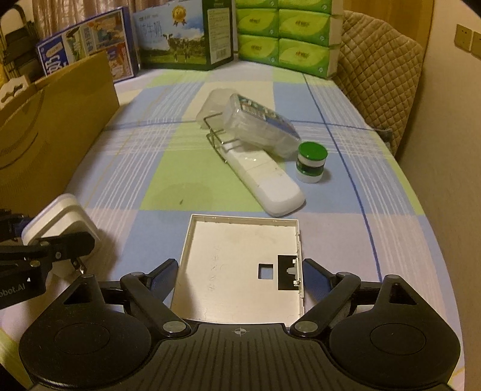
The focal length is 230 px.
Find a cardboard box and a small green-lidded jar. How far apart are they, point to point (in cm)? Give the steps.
Cardboard box: pixel (107, 40), depth ≈ 39.1 cm
Small green-lidded jar: pixel (313, 154), depth ≈ 21.1 cm
Offset across the image ≈ 57.1 cm
Depth offset = 39.1 - 21.1 = 18.0 cm
Total distance = √(offset across the image² + depth offset²) = √(57.1² + 18.0²) = 59.9 cm
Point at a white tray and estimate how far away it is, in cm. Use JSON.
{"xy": [219, 287], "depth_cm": 13.9}
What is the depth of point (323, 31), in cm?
35.5
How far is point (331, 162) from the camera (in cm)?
25.2
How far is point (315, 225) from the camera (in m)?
0.194
